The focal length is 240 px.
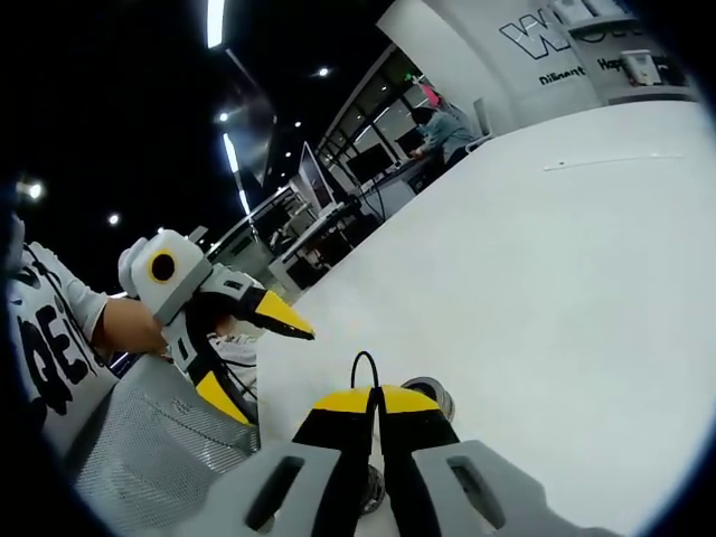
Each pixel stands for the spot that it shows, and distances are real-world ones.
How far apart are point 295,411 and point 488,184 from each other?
0.498 m

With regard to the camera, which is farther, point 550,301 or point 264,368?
point 264,368

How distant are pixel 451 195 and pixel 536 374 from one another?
46.6cm

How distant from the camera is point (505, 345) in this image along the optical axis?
0.454ft

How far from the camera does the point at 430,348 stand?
0.606 ft

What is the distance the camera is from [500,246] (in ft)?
0.753

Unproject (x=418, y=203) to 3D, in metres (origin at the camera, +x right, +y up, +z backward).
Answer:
(0.139, 0.193, -0.618)

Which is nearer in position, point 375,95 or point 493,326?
point 493,326

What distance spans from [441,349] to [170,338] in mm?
236

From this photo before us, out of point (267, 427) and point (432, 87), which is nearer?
point (267, 427)

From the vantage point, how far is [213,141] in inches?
90.88

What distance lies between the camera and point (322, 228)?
737mm

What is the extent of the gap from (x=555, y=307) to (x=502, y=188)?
29.5 cm

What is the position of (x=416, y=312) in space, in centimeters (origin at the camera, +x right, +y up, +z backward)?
(5.0, -4.0, -23.7)

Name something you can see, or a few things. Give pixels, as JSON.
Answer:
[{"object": "wheel", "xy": [431, 392]}, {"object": "rubber ring", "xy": [365, 356]}]

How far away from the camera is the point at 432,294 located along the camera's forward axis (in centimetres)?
24.6

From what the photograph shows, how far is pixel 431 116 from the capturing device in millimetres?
1754

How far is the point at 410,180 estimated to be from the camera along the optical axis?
78.27 inches
